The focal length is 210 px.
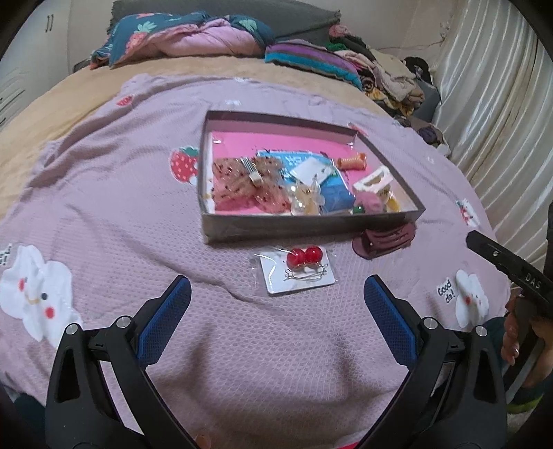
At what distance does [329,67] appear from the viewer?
962 millimetres

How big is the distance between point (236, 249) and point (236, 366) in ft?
0.340

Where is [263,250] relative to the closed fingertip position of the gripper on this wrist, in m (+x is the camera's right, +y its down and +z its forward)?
(-0.012, -0.007, 0.069)

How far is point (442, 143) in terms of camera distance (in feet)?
4.051

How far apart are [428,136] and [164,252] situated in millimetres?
1808

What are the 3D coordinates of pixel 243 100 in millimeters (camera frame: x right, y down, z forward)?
(-75, -271, 424)

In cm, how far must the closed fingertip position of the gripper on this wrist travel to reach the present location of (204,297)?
7.1

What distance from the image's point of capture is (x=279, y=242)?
209 millimetres

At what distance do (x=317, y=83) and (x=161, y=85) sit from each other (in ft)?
2.275

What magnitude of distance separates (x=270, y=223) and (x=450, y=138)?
6.427 feet

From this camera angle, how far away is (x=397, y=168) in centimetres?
39.3

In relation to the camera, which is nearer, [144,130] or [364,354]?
[364,354]

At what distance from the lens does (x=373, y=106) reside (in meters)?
0.807

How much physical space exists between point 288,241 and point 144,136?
26.8 cm

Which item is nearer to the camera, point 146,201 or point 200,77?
point 146,201

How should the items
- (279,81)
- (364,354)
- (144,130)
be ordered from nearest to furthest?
(364,354)
(144,130)
(279,81)

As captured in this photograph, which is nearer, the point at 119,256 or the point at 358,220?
the point at 119,256

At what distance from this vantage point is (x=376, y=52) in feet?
4.544

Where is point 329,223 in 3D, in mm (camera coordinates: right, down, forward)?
(53, 3, 209)

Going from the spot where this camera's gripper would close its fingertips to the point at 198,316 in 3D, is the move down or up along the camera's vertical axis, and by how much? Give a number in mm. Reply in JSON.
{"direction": "down", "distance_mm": 41}

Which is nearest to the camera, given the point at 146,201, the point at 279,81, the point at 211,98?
the point at 146,201

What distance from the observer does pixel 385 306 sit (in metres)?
0.084

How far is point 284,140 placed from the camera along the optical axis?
34.9cm

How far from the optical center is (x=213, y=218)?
0.168 meters

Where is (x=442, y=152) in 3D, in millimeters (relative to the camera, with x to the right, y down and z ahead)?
(1273, -519, 1207)

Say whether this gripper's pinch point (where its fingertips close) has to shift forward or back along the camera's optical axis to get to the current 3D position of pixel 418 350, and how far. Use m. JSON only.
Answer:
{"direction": "back", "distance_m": 0.077}

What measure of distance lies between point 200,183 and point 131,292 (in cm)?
12.0
